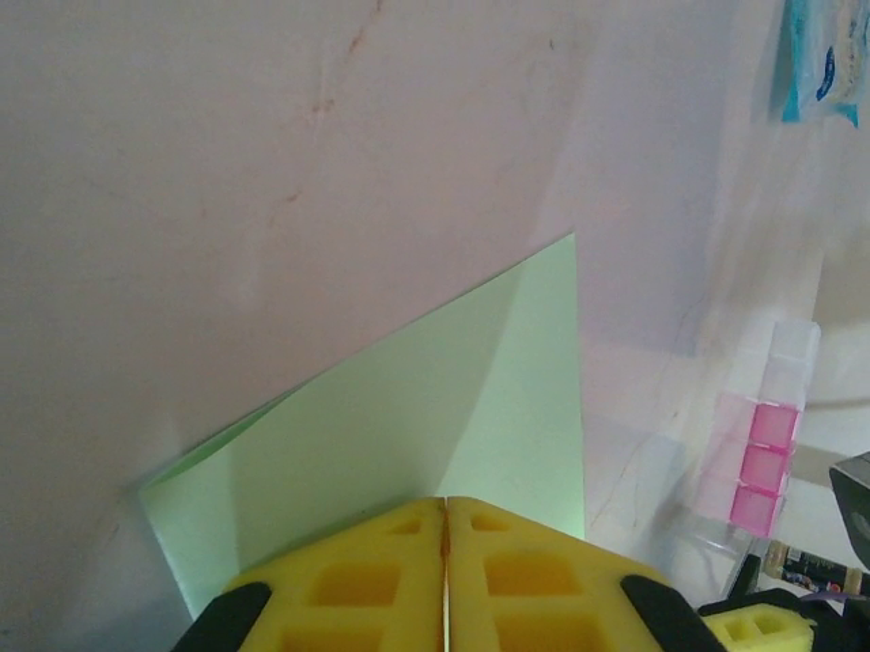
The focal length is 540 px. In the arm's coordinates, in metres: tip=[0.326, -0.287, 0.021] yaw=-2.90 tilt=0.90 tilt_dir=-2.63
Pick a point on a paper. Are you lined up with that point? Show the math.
Paper: at (460, 406)
Going straight down, the gripper lands at: (423, 514)
Offset right in the image ≈ 0.009 m
Offset up in the image ≈ 0.017 m
Image right, in the arm's axes = (cos(yaw), sin(yaw)) = (cos(-2.90), sin(-2.90)) = (-0.971, -0.239)
Image up, in the arm's axes = (-sin(yaw), cos(yaw)) = (0.239, -0.971)
Move = offset right × image right + offset up × image up = 0.009 × (-0.971, -0.239) + 0.017 × (0.239, -0.971) = (-0.005, -0.019) m
Goal = tip + move = (0.326, -0.287) + (-0.005, -0.019) = (0.321, -0.306) m
Length of the move = √((-0.005)² + (-0.019)²) = 0.01965 m
Lined up (within 0.02 m)? 0.01965 < 0.02, so yes
